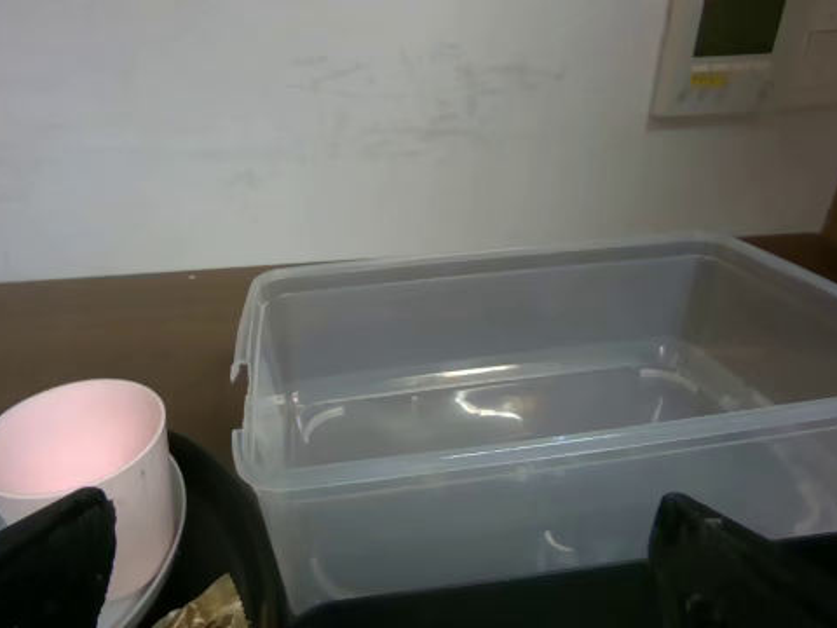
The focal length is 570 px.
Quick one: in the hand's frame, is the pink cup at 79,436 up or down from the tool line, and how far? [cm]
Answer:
9.9 centimeters down.
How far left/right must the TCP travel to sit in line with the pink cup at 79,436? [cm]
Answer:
14.8 centimeters left.
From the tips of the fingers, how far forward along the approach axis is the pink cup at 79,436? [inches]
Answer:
6.0 inches.
